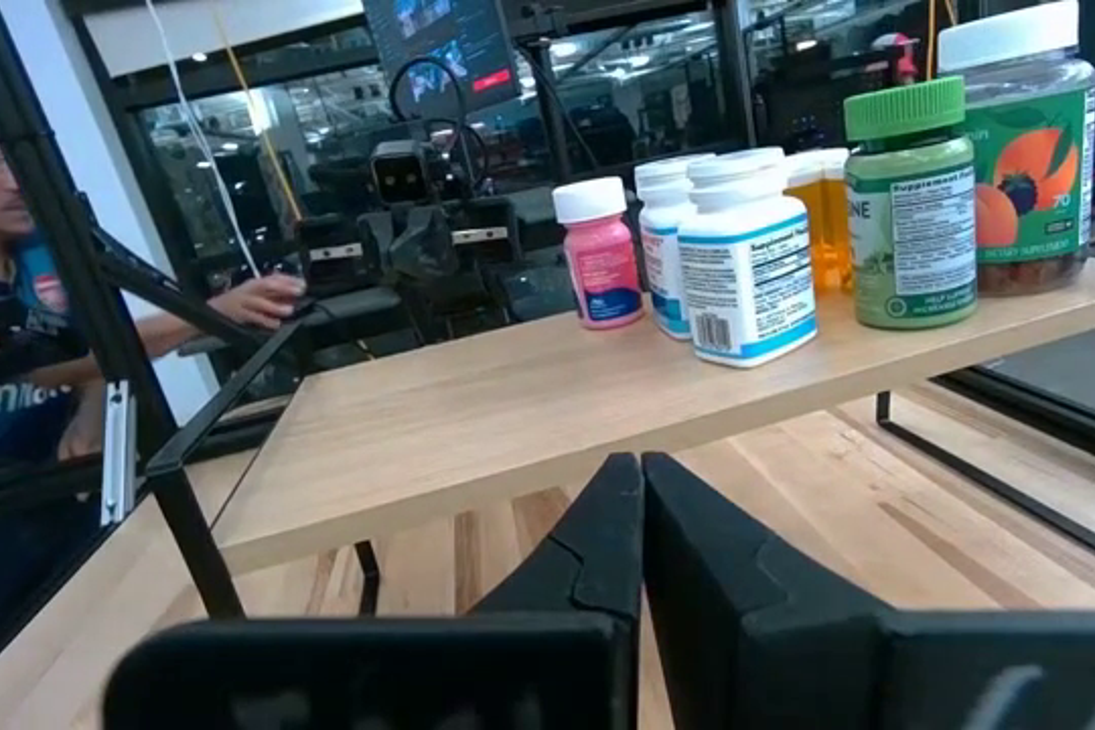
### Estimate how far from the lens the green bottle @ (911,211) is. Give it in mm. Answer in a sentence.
The depth of the green bottle @ (911,211) is 260 millimetres.

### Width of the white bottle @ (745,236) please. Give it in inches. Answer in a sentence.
The estimated width of the white bottle @ (745,236) is 2.1 inches.

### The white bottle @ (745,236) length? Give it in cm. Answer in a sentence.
Tip to tip, the white bottle @ (745,236) measures about 8.5 centimetres.

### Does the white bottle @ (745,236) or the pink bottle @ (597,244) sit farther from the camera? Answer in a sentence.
Of the white bottle @ (745,236) and the pink bottle @ (597,244), the camera is farther from the pink bottle.

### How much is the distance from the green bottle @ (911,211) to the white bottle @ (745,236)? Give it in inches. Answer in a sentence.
The distance of the green bottle @ (911,211) from the white bottle @ (745,236) is about 2.7 inches.

